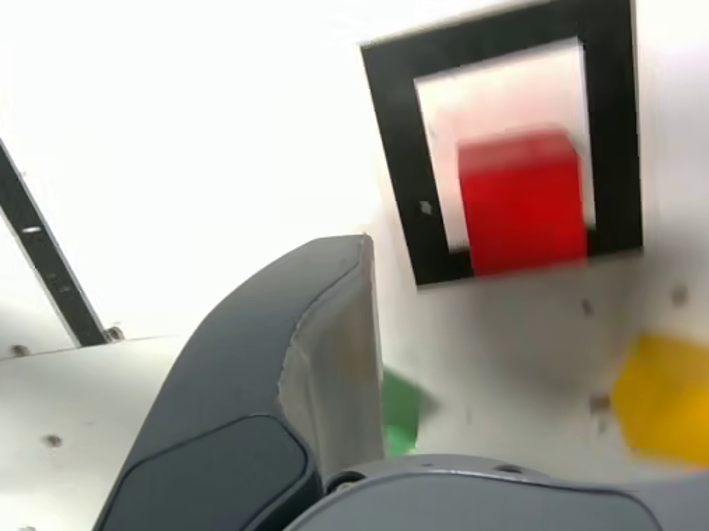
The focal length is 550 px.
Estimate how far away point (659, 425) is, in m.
0.24
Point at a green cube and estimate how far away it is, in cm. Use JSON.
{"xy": [403, 408], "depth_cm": 27.2}
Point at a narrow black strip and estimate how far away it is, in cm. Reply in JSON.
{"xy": [10, 193], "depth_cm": 25.9}
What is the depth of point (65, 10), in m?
0.22
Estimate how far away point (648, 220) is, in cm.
22.1
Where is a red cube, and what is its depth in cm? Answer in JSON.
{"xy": [523, 201], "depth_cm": 18.4}
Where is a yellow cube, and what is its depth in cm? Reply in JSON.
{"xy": [674, 394], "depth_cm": 23.8}
